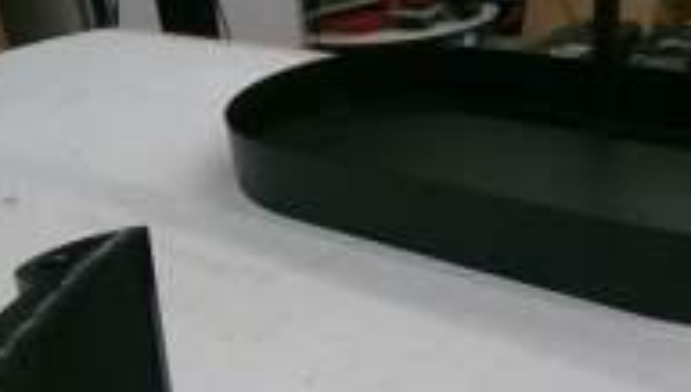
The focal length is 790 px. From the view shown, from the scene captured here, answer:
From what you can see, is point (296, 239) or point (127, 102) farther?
point (127, 102)

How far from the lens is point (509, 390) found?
20.2 cm

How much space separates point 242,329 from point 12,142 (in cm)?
25.6

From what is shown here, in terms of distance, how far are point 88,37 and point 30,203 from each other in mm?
361

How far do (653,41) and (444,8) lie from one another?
1.397 m

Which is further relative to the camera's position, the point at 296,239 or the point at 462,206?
the point at 296,239

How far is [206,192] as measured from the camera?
1.147 ft

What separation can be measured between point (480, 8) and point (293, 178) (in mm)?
3026

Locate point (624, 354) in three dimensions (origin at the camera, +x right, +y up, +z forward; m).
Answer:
(0.078, -0.044, 0.209)

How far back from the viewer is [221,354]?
0.235 m

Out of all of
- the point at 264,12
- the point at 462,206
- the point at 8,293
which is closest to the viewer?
the point at 462,206

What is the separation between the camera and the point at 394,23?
2987 mm

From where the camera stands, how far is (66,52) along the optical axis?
644 millimetres

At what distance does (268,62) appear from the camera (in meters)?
0.554

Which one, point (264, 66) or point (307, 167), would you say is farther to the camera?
point (264, 66)

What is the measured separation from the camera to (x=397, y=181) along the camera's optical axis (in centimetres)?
27.0

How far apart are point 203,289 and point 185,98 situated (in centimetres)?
23.7

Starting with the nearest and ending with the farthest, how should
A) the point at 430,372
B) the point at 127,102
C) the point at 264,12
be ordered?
the point at 430,372 → the point at 127,102 → the point at 264,12

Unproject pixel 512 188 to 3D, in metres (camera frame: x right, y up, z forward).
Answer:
(0.070, 0.003, 0.319)

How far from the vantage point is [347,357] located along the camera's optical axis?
0.740ft

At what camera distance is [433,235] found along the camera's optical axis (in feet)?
0.880

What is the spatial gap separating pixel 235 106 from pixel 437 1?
2.811 metres

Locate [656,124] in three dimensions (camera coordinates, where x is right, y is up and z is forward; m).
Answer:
(0.145, 0.034, 0.351)
